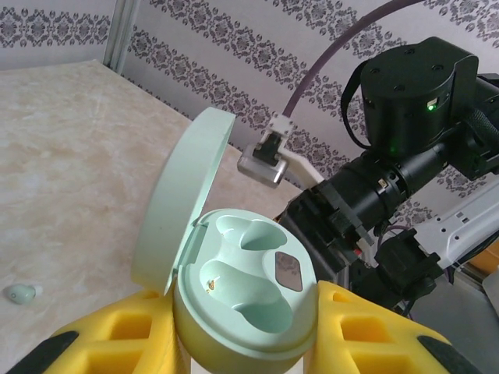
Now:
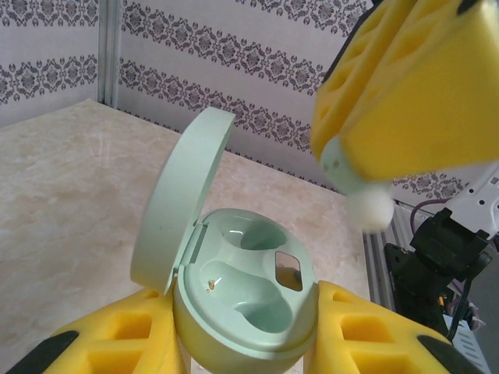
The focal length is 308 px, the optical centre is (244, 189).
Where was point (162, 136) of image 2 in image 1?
[161, 112]
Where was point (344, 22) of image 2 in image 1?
[357, 41]
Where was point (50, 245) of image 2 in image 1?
[37, 198]
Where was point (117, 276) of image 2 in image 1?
[98, 239]
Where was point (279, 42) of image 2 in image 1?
[292, 46]
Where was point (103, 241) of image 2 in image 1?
[89, 204]
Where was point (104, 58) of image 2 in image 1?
[118, 22]
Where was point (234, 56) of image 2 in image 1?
[247, 49]
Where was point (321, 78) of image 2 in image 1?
[325, 89]
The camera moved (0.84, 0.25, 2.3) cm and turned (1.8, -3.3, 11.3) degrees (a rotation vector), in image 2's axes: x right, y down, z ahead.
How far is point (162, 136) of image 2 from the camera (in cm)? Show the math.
Match in image 1: (161, 112)
Lens distortion: small
With the camera's turn undone = (161, 112) rotated by (-1.8, 3.3, -11.3) degrees = (168, 139)
Disparity in x = 168 - 162 = 6 px, too small to triangulate
Estimated depth ≈ 70.7 cm
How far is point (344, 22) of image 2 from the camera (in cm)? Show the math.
Match in image 1: (357, 41)
Lens distortion: small
With the camera's turn undone = (357, 41) rotated by (-1.8, 3.3, -11.3) degrees = (345, 29)
Disparity in y = 29 - 22 = 7 px, too small to triangulate
Estimated depth ≈ 61.4 cm
